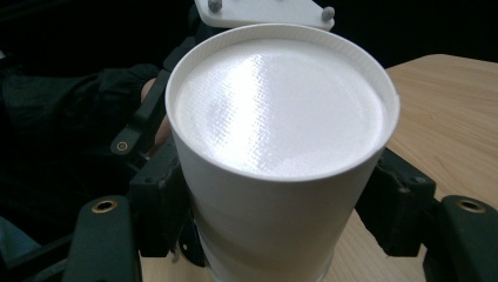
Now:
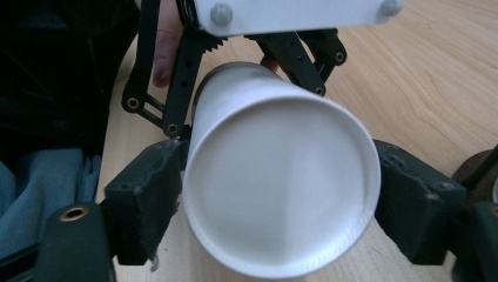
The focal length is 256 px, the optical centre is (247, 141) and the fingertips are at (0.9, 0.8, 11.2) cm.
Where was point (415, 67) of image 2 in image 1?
[423, 154]
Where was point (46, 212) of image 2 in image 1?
out of view
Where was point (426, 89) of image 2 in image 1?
[438, 174]
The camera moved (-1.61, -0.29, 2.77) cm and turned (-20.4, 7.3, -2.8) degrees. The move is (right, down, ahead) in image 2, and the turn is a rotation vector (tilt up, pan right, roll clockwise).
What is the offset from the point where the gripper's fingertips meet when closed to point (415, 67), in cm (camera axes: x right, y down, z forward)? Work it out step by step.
Match in image 1: (423, 154)
Lens distortion: small
Corrected for the turn = (423, 154) rotated by (20.4, -7.3, 2.8) degrees = (386, 71)
Disparity in x = 386 - 415 = -29 px
Pixels from centre = 386 - 247 = 139 px
Depth = (focal length * move right - pixels from centre * move ahead) / disparity = (256 * (-1.61) - 139 * 2.77) / (-29) = (-412.16 - 385.03) / (-29) = -797.19 / (-29) = 27.5 cm
Right of the camera: about 18.2 cm
Down from the camera: about -8.1 cm
Offset = (right, down, depth) - fingertips = (18.2, -8.1, 27.5) - (0.9, 0.8, 11.2) = (17.3, -8.9, 16.3) cm
Between the fingers? no
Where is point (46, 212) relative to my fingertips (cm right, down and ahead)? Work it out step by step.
Match in image 1: out of view, so can't triangulate
Depth: about 18.8 cm
Right of the camera: about -15.0 cm
Down from the camera: about 5.2 cm
Offset = (right, down, depth) - fingertips = (-15.0, 5.2, 18.8) - (0.9, 0.8, 11.2) = (-15.9, 4.4, 7.6) cm
Between the fingers? no
